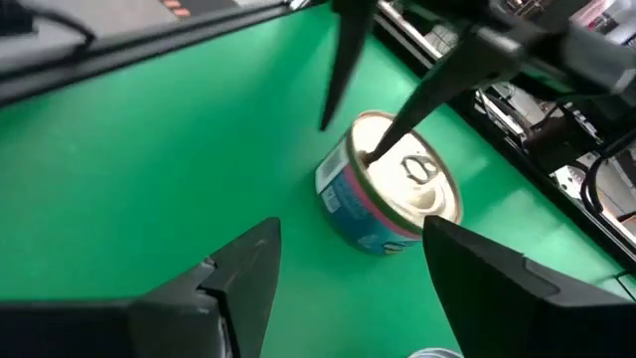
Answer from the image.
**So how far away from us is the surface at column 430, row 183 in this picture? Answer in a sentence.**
The surface at column 430, row 183 sits about 19.5 centimetres away.

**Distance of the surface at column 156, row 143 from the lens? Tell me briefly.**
16.3 centimetres from the camera.

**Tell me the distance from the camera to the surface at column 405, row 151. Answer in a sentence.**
The camera is 20.2 centimetres from the surface at column 405, row 151.

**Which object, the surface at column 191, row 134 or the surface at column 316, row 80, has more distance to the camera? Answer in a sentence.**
The more distant is the surface at column 316, row 80.

